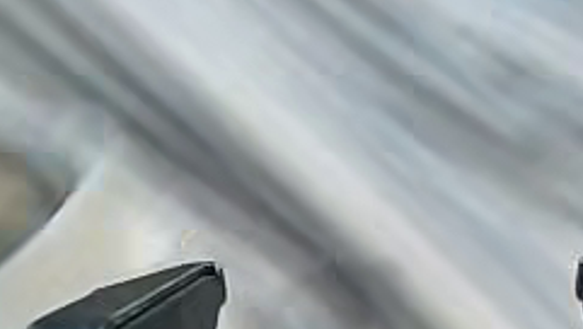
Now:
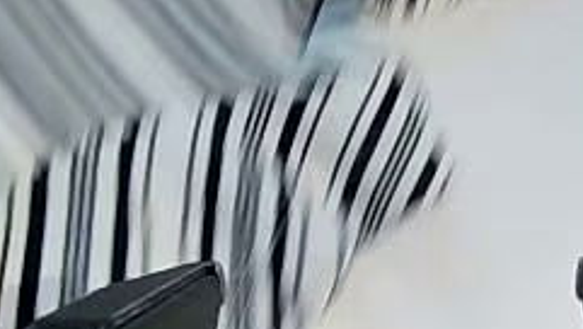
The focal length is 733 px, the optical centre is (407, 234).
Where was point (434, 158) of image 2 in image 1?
out of view
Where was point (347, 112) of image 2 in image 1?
out of view
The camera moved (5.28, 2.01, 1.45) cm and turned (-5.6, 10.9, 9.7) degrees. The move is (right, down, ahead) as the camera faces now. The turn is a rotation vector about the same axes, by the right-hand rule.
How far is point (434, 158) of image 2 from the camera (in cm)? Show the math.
Match in image 1: out of view, so can't triangulate
Estimated depth ≈ 21.9 cm
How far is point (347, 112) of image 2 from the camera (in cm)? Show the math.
Match in image 1: out of view, so can't triangulate
Estimated depth ≈ 21.4 cm
